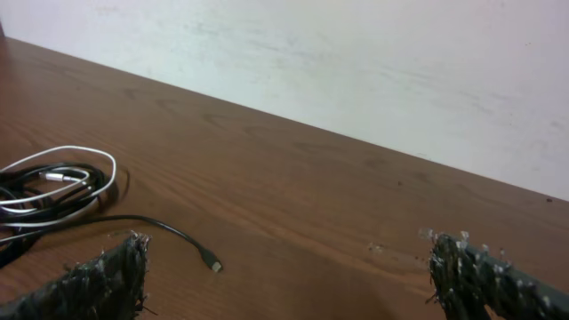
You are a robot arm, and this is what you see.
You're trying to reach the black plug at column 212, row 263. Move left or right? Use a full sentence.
To center on the black plug at column 212, row 263, the arm must translate left.
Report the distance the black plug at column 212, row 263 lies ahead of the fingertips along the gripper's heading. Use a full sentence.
The approach-axis offset between the TCP and the black plug at column 212, row 263 is 14.5 centimeters.
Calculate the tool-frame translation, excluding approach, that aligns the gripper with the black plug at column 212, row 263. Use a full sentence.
To center the black plug at column 212, row 263 on the tool axis, the gripper moves 7.1 centimeters to the left and 14.3 centimeters down.
